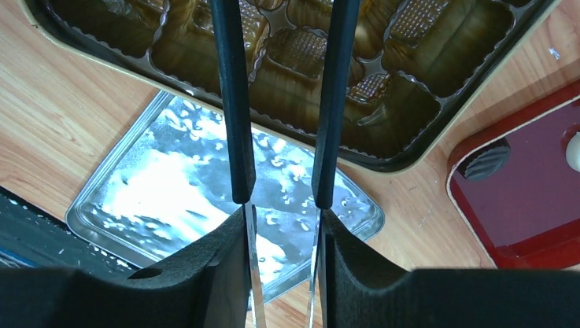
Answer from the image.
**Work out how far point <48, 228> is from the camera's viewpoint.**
11.1 inches

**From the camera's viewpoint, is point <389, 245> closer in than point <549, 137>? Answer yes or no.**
No

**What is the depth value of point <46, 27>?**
5.2 inches

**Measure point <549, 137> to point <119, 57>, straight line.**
10.1 inches

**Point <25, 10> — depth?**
5.0 inches

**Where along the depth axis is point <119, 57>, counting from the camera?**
5.6 inches

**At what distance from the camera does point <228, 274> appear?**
3.6 inches

